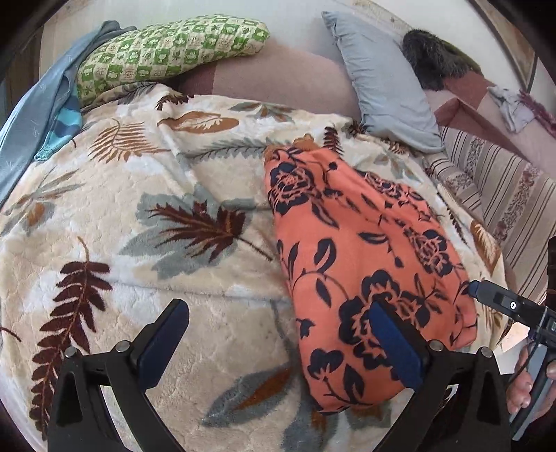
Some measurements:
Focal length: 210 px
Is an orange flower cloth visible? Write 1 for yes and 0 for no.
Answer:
1
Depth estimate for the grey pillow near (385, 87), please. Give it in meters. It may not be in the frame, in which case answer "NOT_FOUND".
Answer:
0.438
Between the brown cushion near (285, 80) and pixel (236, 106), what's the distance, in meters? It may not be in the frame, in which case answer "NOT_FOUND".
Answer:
0.183
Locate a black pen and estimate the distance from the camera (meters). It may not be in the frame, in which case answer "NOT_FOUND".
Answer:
NOT_FOUND
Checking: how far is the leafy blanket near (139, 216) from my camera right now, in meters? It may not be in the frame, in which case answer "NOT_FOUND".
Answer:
0.190
